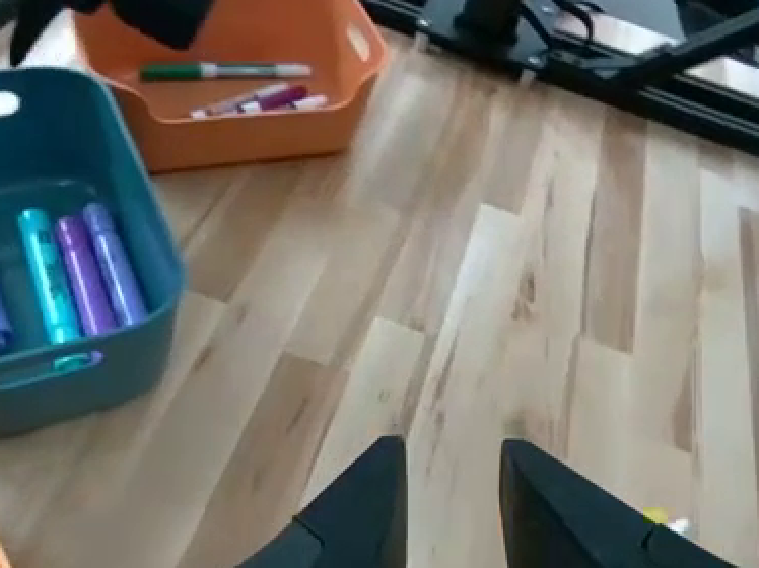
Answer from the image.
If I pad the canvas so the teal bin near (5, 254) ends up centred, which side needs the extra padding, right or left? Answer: left
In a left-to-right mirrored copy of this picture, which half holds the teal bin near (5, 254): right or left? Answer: right
